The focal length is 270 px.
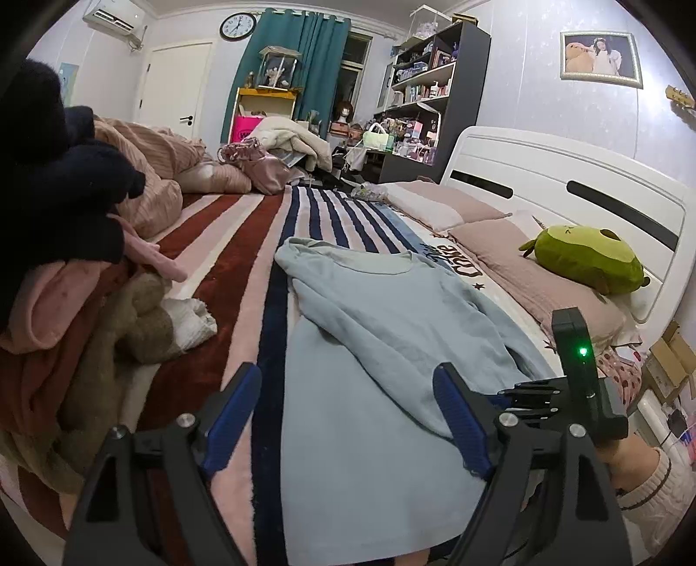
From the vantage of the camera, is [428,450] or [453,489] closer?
[453,489]

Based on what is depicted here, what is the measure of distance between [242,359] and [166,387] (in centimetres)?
8.9

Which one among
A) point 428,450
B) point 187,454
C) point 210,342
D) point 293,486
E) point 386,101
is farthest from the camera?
point 386,101

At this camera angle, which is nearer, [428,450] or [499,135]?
[428,450]

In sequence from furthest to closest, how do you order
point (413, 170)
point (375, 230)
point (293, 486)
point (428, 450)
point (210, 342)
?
point (413, 170) > point (375, 230) > point (210, 342) > point (428, 450) > point (293, 486)

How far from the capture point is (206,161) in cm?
84.6

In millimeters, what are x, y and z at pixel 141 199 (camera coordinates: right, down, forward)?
(-414, -192, 395)

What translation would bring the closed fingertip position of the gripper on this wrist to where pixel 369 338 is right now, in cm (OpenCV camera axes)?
(2.9, 2.0, 20.1)

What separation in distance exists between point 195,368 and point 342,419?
154 millimetres

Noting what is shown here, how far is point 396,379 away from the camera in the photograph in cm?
28.2

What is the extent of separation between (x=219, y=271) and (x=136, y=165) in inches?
11.67

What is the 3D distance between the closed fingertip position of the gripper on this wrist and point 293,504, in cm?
12.3

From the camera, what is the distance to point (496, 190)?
1.123 meters

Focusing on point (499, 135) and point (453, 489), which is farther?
point (499, 135)

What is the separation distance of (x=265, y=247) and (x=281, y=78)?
8.774ft

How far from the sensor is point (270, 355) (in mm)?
280

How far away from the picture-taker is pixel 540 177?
0.859 metres

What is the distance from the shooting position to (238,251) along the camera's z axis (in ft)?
1.634

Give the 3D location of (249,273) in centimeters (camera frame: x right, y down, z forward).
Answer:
(-16.3, -3.6, 43.0)

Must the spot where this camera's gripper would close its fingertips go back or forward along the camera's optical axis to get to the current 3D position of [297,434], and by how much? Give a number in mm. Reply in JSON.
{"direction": "forward", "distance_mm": 69}

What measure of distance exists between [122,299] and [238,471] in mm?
159

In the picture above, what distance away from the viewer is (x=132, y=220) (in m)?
0.383

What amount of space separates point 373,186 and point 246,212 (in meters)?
0.765

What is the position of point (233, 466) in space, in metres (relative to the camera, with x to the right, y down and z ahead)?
(-0.087, 0.132, 0.161)

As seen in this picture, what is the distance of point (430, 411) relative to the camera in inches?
9.72

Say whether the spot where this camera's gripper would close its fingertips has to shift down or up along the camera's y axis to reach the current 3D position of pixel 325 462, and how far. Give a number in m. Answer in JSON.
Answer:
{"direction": "down", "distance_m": 0.099}

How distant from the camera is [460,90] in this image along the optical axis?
4.150 feet
